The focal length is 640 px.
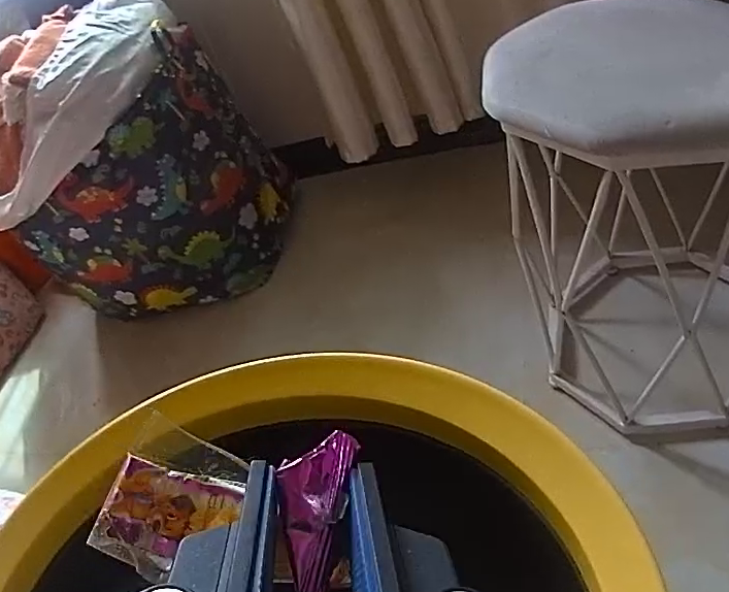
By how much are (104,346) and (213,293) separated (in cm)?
29.5

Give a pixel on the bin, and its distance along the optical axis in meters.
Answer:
(585, 487), 0.182 meters

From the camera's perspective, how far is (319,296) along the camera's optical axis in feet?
3.79

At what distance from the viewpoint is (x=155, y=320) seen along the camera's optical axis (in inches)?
50.16

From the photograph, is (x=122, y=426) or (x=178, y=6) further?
(x=178, y=6)

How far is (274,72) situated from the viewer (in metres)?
1.26

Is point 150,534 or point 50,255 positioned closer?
point 150,534

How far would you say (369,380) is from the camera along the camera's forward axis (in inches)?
9.65

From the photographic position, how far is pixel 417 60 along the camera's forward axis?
1092mm

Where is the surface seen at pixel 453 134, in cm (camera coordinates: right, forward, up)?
(18.7, 128.7, 33.6)

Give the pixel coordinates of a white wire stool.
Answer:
(652,64)

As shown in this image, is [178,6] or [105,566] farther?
[178,6]

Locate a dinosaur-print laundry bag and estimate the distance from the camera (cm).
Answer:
[162,188], 104.6 cm

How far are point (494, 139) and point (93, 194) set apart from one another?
0.80 m

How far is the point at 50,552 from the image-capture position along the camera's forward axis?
0.772 feet

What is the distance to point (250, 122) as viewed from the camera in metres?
1.34

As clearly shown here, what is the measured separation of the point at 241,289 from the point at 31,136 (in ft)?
1.63

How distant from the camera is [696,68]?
1.629 feet

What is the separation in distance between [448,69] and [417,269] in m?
0.38

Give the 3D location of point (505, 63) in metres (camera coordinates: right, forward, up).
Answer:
(0.150, 0.620, 0.242)
